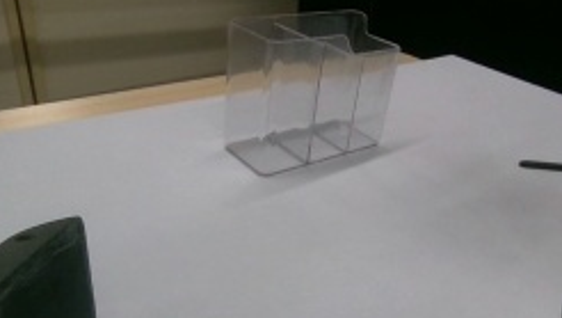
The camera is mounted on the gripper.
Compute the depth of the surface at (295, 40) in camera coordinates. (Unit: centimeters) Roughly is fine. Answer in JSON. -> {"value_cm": 33}
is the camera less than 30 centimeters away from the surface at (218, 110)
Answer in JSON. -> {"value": false}
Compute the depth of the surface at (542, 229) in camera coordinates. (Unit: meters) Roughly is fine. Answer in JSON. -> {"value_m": 0.34}
